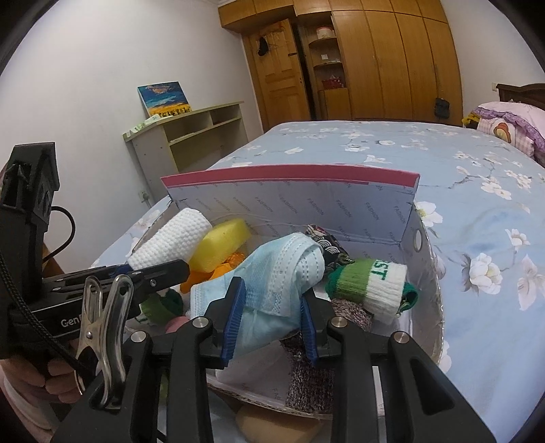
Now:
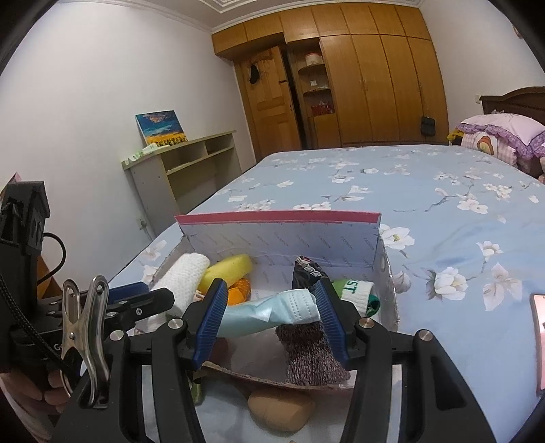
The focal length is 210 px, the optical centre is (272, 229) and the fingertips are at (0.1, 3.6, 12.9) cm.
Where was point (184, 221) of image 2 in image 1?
[171, 183]
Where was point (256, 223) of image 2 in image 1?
[256, 182]
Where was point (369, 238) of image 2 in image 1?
[400, 206]
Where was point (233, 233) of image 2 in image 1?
[229, 196]
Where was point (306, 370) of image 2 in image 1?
[318, 391]
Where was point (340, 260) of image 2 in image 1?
[361, 233]
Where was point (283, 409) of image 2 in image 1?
[281, 434]
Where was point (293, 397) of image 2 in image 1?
[294, 421]
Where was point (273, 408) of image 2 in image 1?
[267, 433]
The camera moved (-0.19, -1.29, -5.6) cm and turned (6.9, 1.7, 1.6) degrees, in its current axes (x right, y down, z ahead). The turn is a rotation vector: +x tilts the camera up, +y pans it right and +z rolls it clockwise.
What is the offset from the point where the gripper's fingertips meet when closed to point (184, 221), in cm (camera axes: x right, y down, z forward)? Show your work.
Same point in image 1: (171, 183)
Lens distortion: too large to triangulate
Depth by eye ≈ 28.8 cm
Right of the camera ≈ -12.9 cm
Down from the camera ≈ -1.1 cm
Offset = (right, down, depth) - fingertips = (-12.9, -1.1, 28.8) - (0.1, 3.6, 12.9) = (-13.0, -4.7, 15.9) cm
Between the fingers? no
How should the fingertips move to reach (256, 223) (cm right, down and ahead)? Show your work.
Same point in image 1: (256, 182)
Lens distortion: small
With the camera's turn undone = (256, 182) rotated by (-6.9, -1.7, -1.6) degrees = (249, 208)
Shift in y = 208 - 223 = -15 px
Pixels from centre = 208 - 229 = -21 px
Depth = (focal length · move down - pixels from centre · move ahead) / shift = (210 · (-1.29) - (-21) · (-5.6)) / (-15) = (-270.9 - 117.6) / (-15) = -388.5 / (-15) = 25.9 cm
Right of the camera = (x - centre x) · depth / focal length = (256 - 272) · 25.9 / 210 = -2.0 cm
Down from the camera = (y - centre y) · depth / focal length = (223 - 229) · 25.9 / 210 = -0.7 cm
Offset = (right, down, depth) - fingertips = (-2.0, -0.7, 25.9) - (0.1, 3.6, 12.9) = (-2.1, -4.3, 13.0) cm
Between the fingers? no
